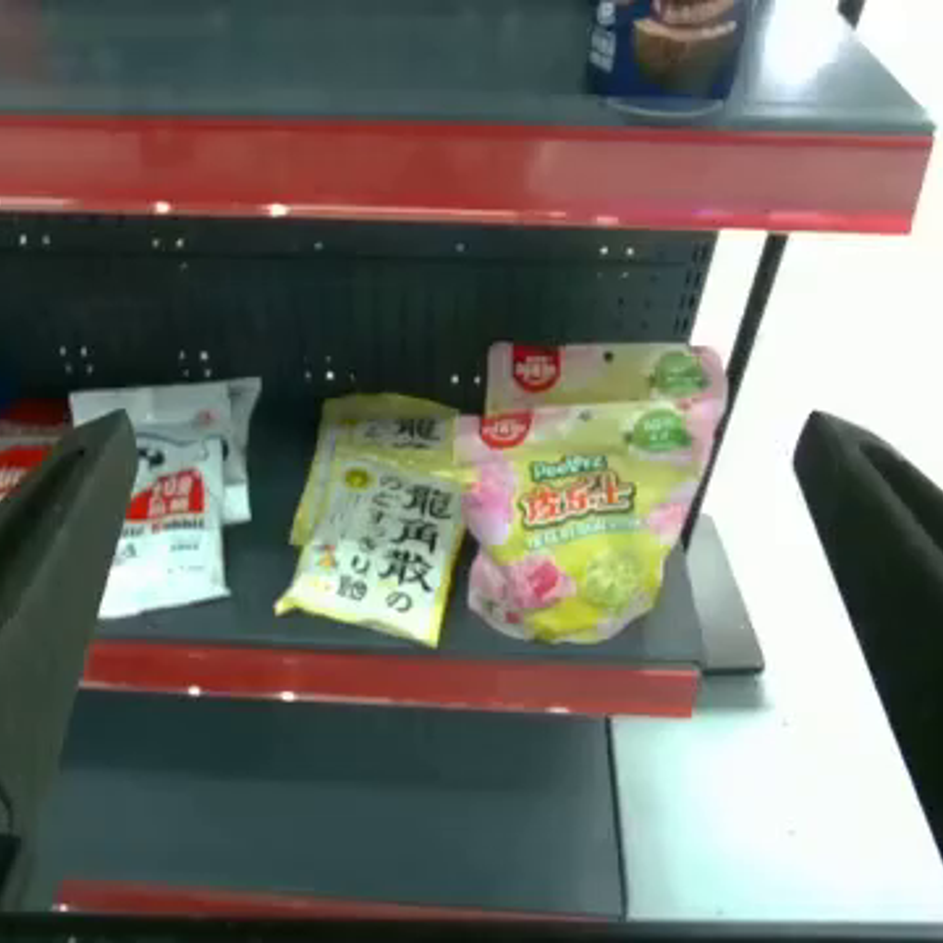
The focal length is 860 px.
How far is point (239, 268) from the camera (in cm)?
75.6
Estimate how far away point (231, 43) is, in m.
0.430
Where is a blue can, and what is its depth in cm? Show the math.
Pixel: (664, 40)
Edges: (590, 56), (739, 56)
Apparent size = 739 - 590 = 149 px
Physical size ≈ 5.8 cm
Depth = focal length * physical size / apparent size = 860 * 5.8 / 149 = 33.5 cm
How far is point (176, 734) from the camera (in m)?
1.022
